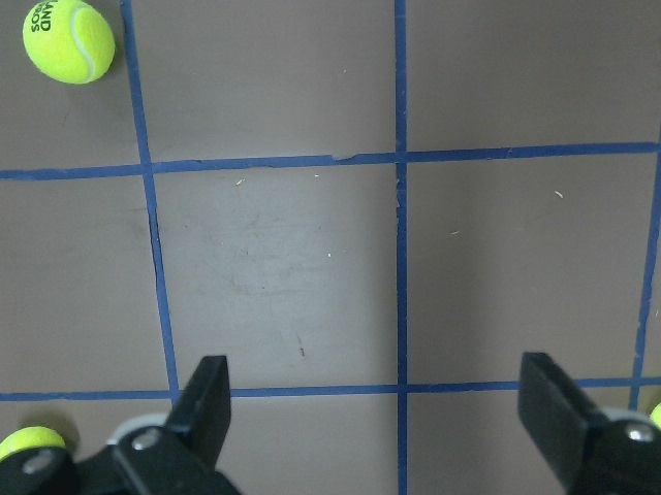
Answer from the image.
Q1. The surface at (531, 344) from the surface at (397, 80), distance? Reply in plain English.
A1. Straight-line distance, the surface at (531, 344) to the surface at (397, 80): 29.1 centimetres.

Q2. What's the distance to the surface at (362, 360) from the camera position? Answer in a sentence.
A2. The range from the camera to the surface at (362, 360) is 49.6 centimetres.

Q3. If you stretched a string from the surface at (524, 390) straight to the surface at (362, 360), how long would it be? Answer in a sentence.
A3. Going straight from the surface at (524, 390) to the surface at (362, 360) covers 36.4 centimetres.

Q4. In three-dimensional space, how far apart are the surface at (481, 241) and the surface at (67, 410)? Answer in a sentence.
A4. From the surface at (481, 241) to the surface at (67, 410) it is 46.8 centimetres.

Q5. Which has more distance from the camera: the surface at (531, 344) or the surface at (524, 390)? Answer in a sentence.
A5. Depth comparison of the surface at (524, 390) and the surface at (531, 344): the farther is the surface at (531, 344).

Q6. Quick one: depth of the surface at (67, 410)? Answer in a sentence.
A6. Measured from the camera, the surface at (67, 410) is 51.7 centimetres away.

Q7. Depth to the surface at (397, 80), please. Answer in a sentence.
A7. The surface at (397, 80) appears at a camera distance of 43.2 centimetres.

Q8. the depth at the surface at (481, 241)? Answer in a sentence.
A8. Seen from the camera, the surface at (481, 241) lies at a depth of 46.4 centimetres.

